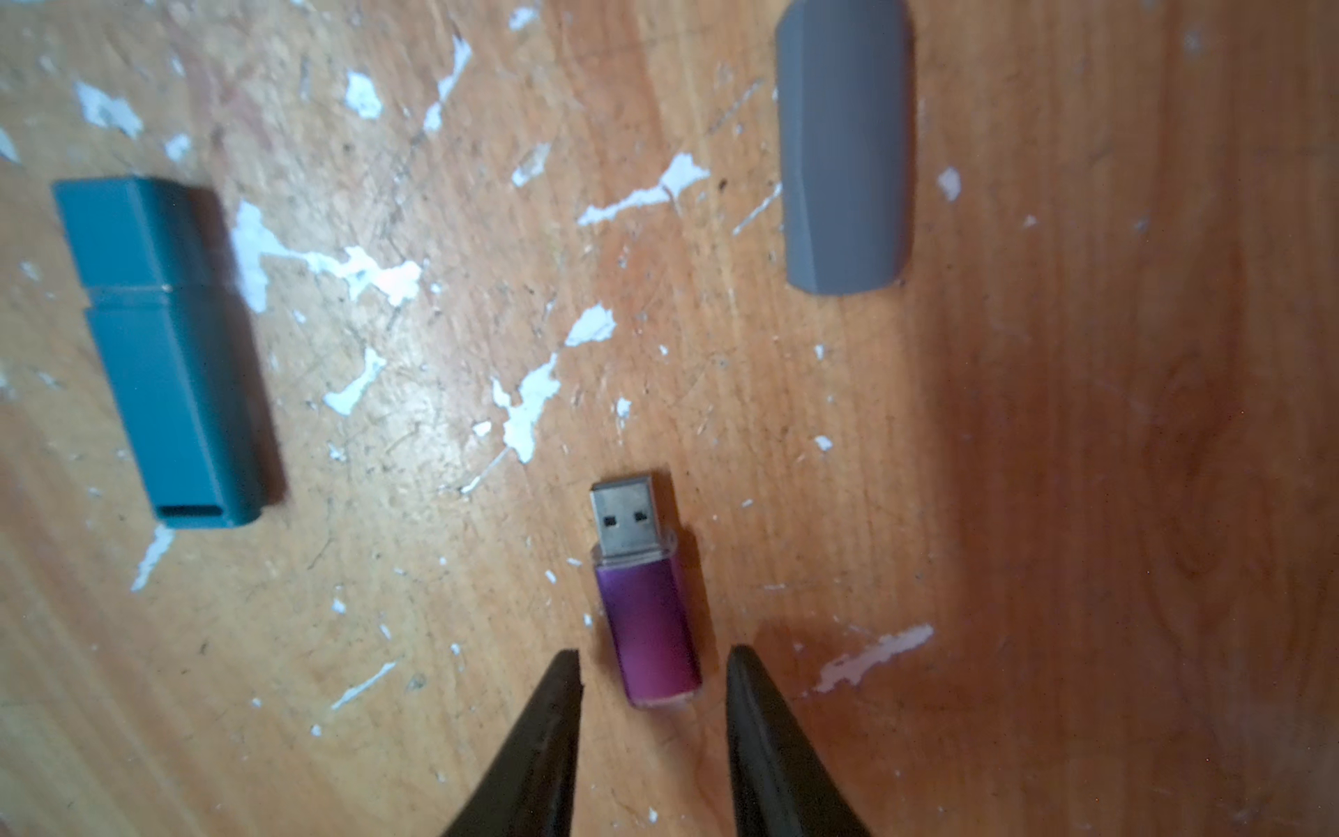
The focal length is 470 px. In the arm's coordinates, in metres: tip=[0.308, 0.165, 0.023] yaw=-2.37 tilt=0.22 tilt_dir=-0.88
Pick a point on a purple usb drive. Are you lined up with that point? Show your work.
Purple usb drive: at (646, 616)
Where the gripper would land: (659, 663)
Gap right in the picture ≈ -0.002 m
Gap up in the picture ≈ 0.011 m
Picture right, in the arm's axes = (cos(yaw), sin(yaw)) = (cos(-2.37), sin(-2.37)) = (-0.717, -0.697)
Picture up, in the arm's axes = (-sin(yaw), cos(yaw)) = (0.697, -0.717)
Move = gap right * picture right + gap up * picture up = -0.002 * (-0.717, -0.697) + 0.011 * (0.697, -0.717) = (0.009, -0.006) m
Target = tip + move = (0.308, 0.165) + (0.009, -0.006) = (0.317, 0.159) m
Length of the move = sqrt(0.009^2 + (-0.006)^2) = 0.011 m
Lined up (within 0.02 m)? 0.011 < 0.02, so yes
